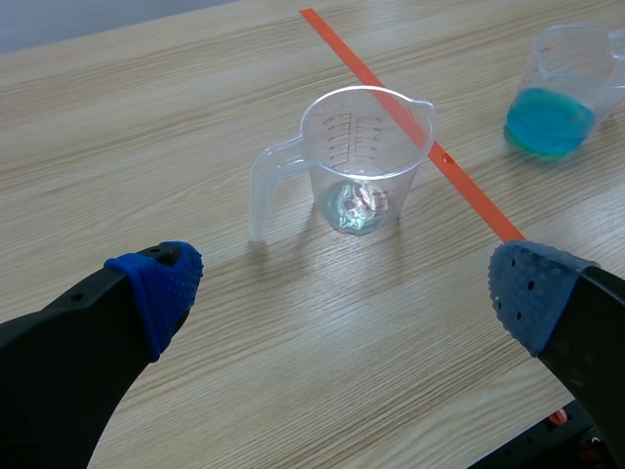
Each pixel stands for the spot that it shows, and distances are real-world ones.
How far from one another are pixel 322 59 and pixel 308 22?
0.085m

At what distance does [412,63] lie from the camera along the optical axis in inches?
18.01

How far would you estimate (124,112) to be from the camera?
0.407 meters

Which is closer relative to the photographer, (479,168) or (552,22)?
(479,168)

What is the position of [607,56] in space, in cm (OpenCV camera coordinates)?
(26.7, -17.1, 34.8)

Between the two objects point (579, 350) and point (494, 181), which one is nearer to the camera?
point (579, 350)

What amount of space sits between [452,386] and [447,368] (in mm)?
12

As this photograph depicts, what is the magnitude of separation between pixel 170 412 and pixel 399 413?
0.150 metres

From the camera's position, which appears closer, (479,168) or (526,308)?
(526,308)

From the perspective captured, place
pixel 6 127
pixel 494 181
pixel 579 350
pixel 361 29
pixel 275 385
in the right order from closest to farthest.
pixel 579 350 < pixel 275 385 < pixel 494 181 < pixel 6 127 < pixel 361 29

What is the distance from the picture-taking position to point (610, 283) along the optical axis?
0.076 metres

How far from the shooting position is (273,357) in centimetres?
26.9

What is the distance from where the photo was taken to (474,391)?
257 millimetres

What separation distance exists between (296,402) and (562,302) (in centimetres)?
20.4

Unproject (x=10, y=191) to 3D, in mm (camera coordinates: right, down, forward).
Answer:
(-280, -46, 348)

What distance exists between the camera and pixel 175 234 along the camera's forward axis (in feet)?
1.066

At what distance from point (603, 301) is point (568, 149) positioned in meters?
0.358

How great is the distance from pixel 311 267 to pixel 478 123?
24.3 centimetres

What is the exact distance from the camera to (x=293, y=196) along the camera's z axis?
34.5 cm

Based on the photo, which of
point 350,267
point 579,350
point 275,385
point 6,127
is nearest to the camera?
point 579,350

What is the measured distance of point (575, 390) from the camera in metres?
0.086

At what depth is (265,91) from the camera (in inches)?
16.84

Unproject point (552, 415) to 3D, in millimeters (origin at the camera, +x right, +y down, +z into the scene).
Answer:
(154, 113, 247)
